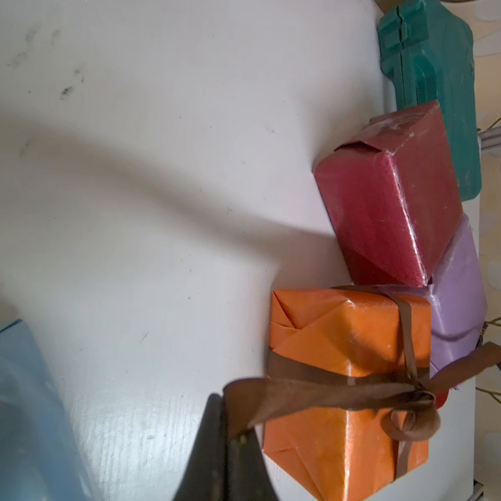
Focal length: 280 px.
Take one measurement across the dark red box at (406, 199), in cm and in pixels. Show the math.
Actual span ≈ 14.4 cm
Edges: (331, 220), (456, 186)
Span in pixels = √((456 − 331)² + (220 − 186)²) = 130 px
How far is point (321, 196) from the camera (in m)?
0.295
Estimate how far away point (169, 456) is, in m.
0.193
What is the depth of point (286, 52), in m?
0.268
